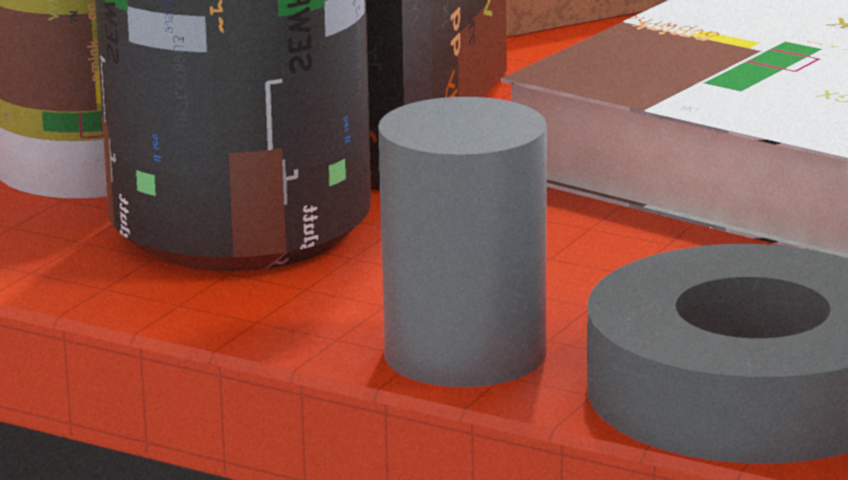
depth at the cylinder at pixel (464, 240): 23.6 inches.
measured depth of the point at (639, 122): 27.4 inches.
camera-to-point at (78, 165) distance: 28.1 inches.
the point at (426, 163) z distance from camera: 23.4 inches.
